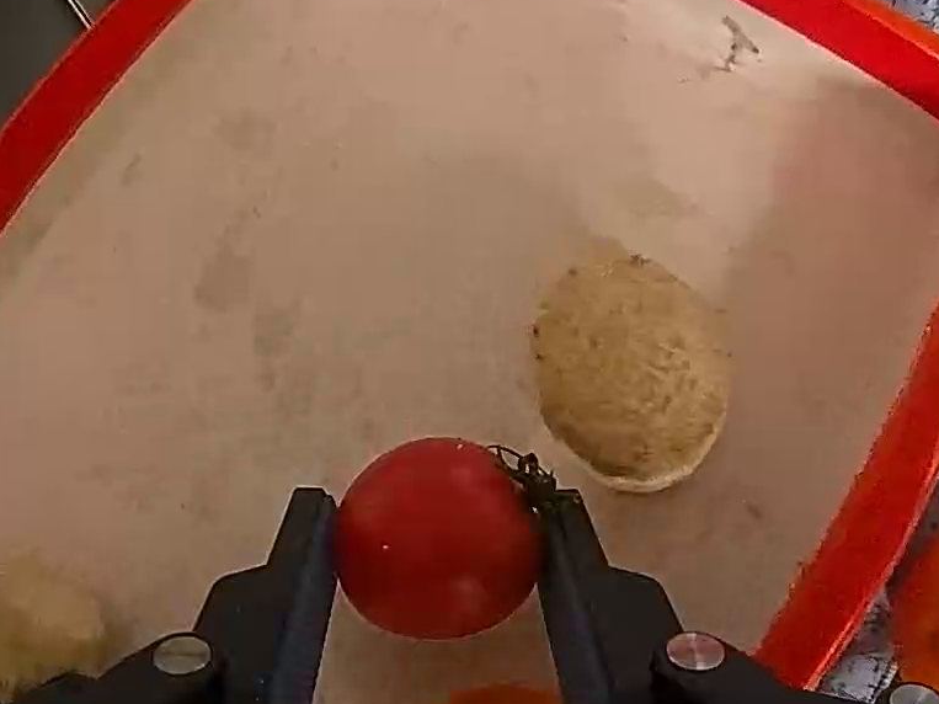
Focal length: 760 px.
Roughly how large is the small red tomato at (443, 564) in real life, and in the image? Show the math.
Actual span ≈ 3.0 cm
Opposite edges: (385, 453), (478, 630)
Span in pixels = √((478 - 385)² + (630 - 453)²) = 200 px
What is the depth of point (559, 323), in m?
0.12
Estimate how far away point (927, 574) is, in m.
0.10
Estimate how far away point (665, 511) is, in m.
0.13
